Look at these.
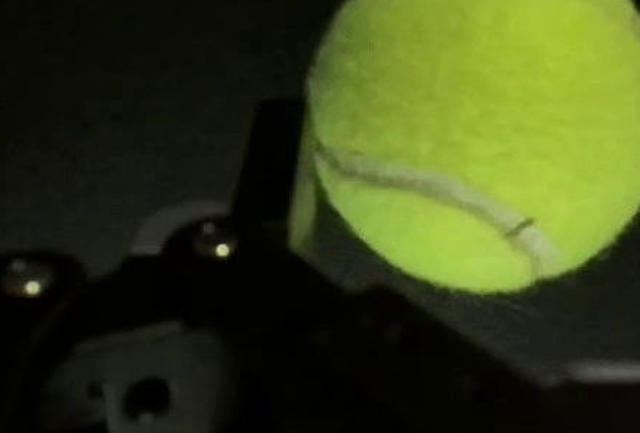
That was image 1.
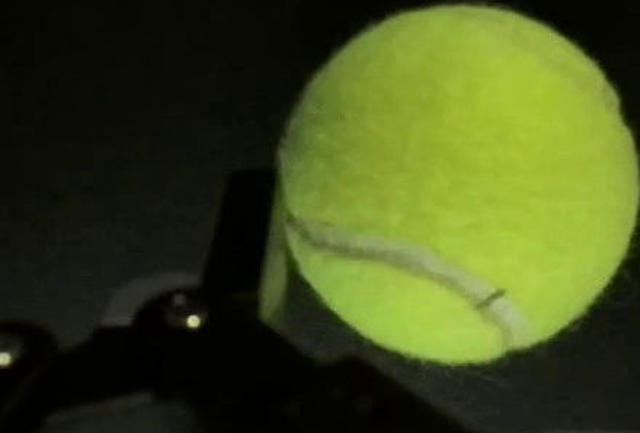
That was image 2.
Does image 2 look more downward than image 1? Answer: No.
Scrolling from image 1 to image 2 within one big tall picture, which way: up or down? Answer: Up.
